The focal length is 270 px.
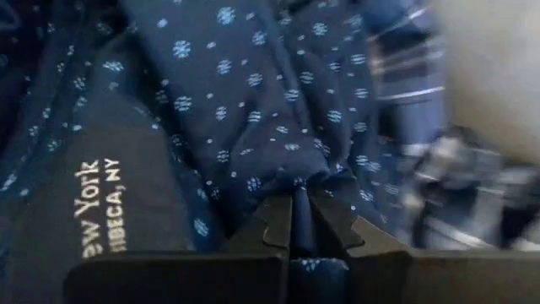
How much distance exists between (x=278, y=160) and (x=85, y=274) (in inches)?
2.87

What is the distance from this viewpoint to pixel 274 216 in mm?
74

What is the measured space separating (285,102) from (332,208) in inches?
2.05

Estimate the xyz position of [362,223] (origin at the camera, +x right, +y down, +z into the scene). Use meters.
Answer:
(0.024, 0.018, 0.071)

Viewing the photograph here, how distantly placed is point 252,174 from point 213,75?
46 millimetres

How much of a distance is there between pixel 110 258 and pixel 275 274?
0.068ft

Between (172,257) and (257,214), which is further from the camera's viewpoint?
(257,214)

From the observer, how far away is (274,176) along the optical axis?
9.8 cm

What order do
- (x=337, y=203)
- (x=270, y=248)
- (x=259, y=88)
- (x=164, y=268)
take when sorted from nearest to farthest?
(x=164, y=268)
(x=270, y=248)
(x=337, y=203)
(x=259, y=88)

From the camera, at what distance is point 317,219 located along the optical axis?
0.257ft

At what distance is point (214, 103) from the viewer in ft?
0.373

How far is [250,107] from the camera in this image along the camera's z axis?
11.6 centimetres

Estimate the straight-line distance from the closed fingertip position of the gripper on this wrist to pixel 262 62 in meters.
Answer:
0.060

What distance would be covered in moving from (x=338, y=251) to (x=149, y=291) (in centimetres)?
4.2

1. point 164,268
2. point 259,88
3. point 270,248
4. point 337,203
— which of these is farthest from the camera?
point 259,88

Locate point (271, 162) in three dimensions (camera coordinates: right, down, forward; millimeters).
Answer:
(0, 4, 100)

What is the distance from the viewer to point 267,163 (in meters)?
0.100

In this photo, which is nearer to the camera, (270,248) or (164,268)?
(164,268)

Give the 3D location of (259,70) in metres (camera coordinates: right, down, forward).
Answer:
(-0.005, -0.036, 0.118)

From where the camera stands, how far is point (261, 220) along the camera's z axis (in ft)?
0.235

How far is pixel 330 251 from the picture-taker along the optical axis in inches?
2.71

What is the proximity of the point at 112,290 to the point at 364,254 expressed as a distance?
45 millimetres

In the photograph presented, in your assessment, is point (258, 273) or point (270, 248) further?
point (270, 248)

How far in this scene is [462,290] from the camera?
0.113ft

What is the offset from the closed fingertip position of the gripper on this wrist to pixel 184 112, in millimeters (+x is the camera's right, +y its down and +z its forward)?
(-46, -35, 2)
